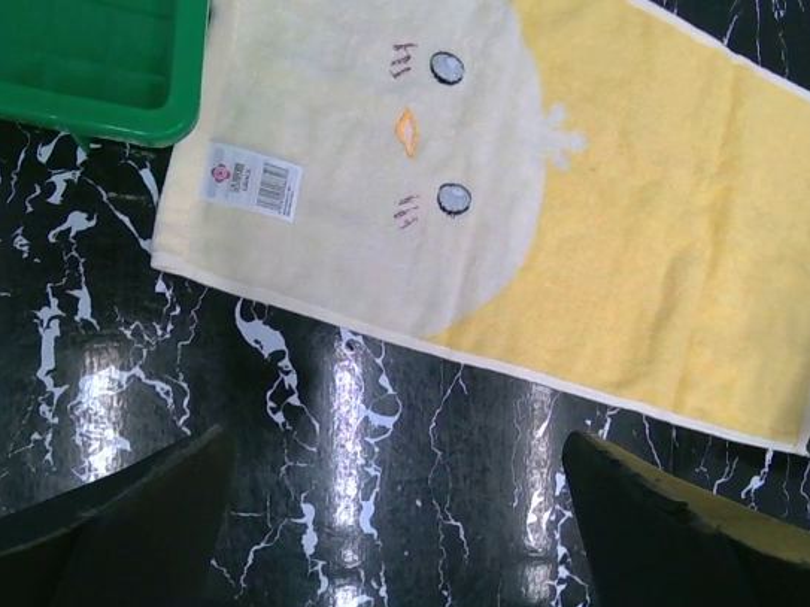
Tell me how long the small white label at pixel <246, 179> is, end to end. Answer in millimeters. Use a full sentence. Measured end to end, the small white label at pixel <246, 179> is approximately 47 millimeters.
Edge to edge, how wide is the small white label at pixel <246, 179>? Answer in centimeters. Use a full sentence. The span of the small white label at pixel <246, 179> from edge to edge is 3.0 centimeters.
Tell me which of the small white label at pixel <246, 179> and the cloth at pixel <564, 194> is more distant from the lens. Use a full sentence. For the small white label at pixel <246, 179> versus the cloth at pixel <564, 194>, the deeper object is the cloth.
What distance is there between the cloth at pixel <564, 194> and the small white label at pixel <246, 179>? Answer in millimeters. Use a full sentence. Measured point to point, the cloth at pixel <564, 194> and the small white label at pixel <246, 179> are 187 millimeters apart.
